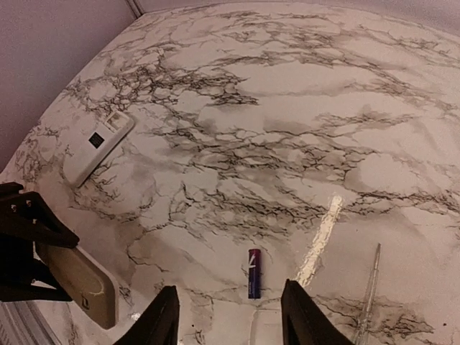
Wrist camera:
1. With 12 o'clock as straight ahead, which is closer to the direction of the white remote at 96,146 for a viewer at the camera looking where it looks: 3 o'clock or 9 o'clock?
9 o'clock
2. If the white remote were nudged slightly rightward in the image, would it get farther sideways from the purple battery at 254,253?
no
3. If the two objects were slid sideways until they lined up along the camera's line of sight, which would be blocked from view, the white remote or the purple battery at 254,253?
the white remote
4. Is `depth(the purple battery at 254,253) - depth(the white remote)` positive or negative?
negative
